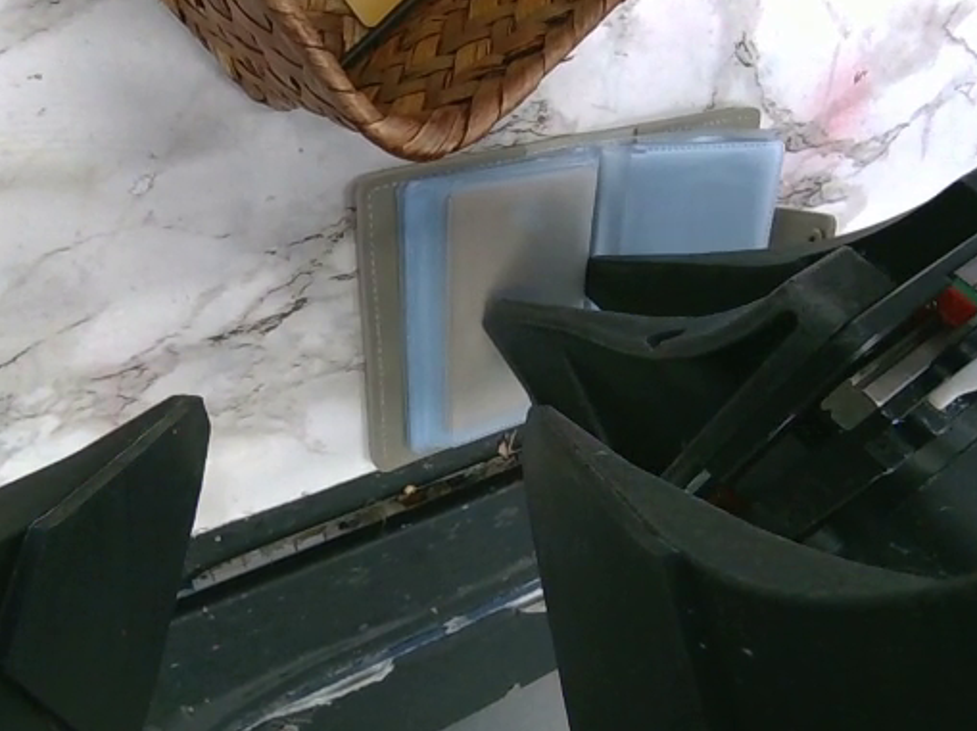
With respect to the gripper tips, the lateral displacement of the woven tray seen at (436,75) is 16 mm right.
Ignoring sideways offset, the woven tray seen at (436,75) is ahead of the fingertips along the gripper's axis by 57 mm.
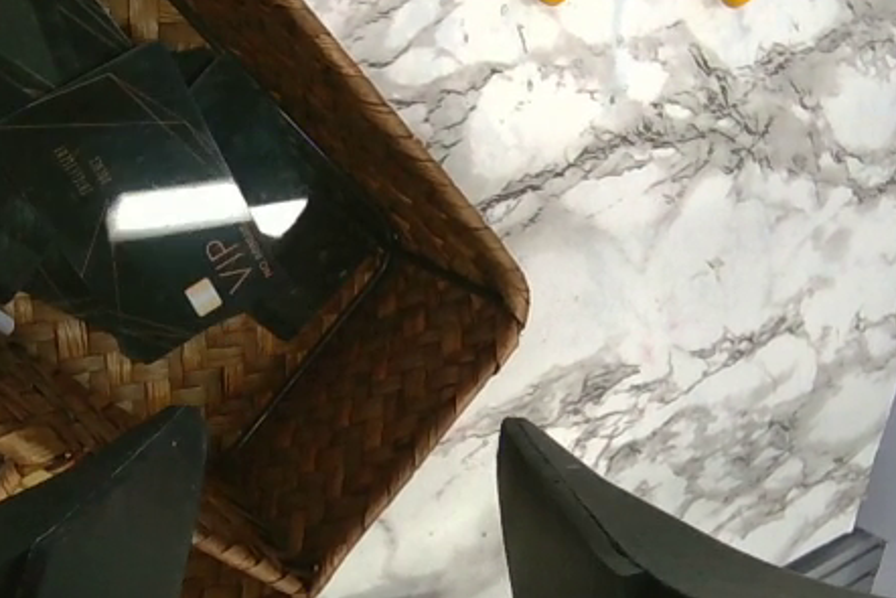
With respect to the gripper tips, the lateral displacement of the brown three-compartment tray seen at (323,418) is 11 mm left.
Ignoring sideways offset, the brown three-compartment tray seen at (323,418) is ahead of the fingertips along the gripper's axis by 68 mm.
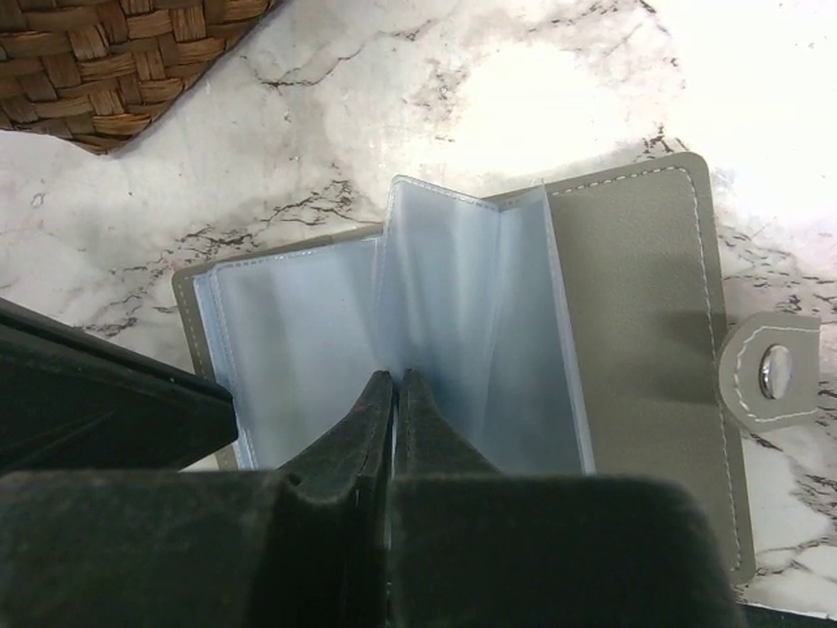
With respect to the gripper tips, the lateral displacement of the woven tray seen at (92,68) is 79 mm left.
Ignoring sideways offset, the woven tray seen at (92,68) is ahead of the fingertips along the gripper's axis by 53 mm.
